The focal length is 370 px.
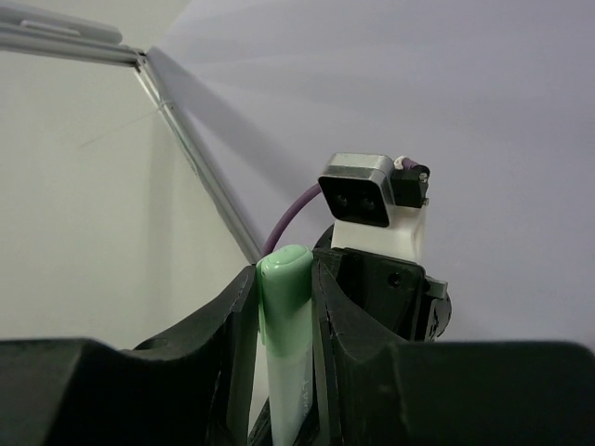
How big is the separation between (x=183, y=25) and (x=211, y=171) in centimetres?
24.4

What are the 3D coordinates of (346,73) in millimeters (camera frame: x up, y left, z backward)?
(231, -71, -557)

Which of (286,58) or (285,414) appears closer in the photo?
(285,414)

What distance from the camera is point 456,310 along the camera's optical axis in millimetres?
671

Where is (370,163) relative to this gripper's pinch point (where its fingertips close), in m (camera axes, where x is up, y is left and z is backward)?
(0.056, -0.047, -0.070)

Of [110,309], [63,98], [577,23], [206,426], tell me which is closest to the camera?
[206,426]

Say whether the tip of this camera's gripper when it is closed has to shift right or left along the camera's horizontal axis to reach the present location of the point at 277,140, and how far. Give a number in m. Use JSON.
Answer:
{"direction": "left", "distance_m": 0.032}

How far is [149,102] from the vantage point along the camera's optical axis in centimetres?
63.9

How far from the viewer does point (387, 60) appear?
533 mm

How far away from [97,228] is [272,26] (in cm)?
52.9

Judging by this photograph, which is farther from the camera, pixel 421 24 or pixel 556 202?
pixel 556 202

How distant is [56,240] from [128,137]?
11.67 inches

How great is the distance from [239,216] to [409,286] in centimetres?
54.6

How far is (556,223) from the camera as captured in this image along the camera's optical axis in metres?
0.570

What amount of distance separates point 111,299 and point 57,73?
487mm

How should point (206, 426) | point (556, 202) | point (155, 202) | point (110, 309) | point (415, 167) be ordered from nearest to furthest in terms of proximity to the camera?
point (206, 426), point (415, 167), point (556, 202), point (155, 202), point (110, 309)

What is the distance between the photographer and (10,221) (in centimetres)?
74.2

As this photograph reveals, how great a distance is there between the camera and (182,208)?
0.748 m

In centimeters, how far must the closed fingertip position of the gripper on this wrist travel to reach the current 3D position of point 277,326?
2.2

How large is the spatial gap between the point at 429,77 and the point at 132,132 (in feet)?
1.672

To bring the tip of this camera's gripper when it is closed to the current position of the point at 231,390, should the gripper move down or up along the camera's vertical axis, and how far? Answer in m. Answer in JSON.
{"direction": "down", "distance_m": 0.018}

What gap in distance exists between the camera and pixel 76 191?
715 mm

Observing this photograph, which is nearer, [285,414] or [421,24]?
[285,414]

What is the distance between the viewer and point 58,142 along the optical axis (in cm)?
66.4

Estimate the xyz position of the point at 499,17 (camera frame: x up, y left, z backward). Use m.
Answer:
(0.271, -0.260, -0.471)

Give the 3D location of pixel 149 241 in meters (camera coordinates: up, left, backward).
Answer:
(-0.033, 0.325, -0.793)

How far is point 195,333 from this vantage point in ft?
0.266
